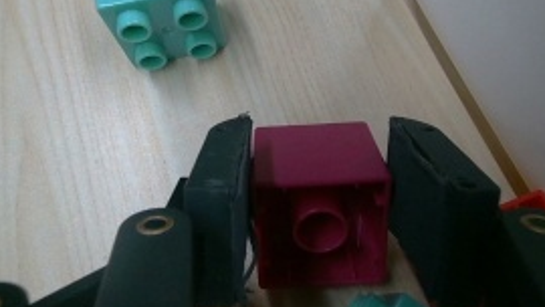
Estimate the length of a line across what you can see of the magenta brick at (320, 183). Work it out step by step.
Real span ≈ 3.5 cm
Edges: (319, 123), (324, 286)
Apparent span = √((324 - 319)² + (286 - 123)²) = 163 px
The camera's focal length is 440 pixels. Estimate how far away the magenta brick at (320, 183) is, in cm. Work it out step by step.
Depth = focal length · real span / apparent span = 440 · 3.5 / 163 = 9.4 cm
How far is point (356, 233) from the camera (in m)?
0.09
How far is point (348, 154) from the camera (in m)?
0.09
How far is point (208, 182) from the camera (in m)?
0.07
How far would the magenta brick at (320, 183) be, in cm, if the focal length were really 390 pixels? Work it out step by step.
Depth = focal length · real span / apparent span = 390 · 3.5 / 163 = 8.4 cm
